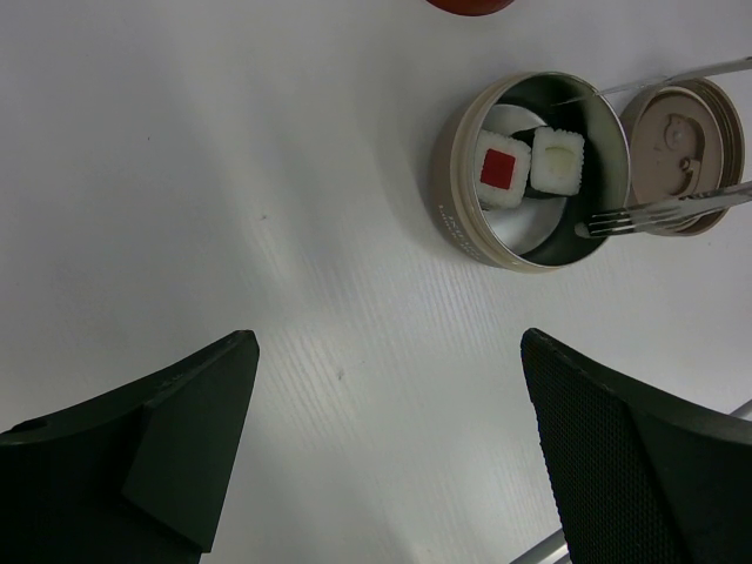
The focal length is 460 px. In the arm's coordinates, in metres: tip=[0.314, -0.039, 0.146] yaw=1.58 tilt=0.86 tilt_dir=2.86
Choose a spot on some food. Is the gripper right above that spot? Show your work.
Food: pixel (502, 158)
Going straight down, the gripper lands at: (318, 304)
Error right in the image ≈ 0.104 m
Error up in the image ≈ 0.085 m
Image right, in the arm's axes = (cos(yaw), sin(yaw)) = (cos(1.58), sin(1.58)) = (-0.009, 1.000)
Image up, in the arm's axes = (-sin(yaw), cos(yaw)) = (-1.000, -0.009)
Move = error right × image right + error up × image up = 0.104 × (-0.009, 1.000) + 0.085 × (-1.000, -0.009) = (-0.086, 0.103) m
Goal = tip + move = (0.314, -0.039) + (-0.086, 0.103) = (0.228, 0.064) m
Length of the move = √((-0.086)² + 0.103²) = 0.134 m
Lined up (within 0.02 m)? 0.134 ≥ 0.02, so no
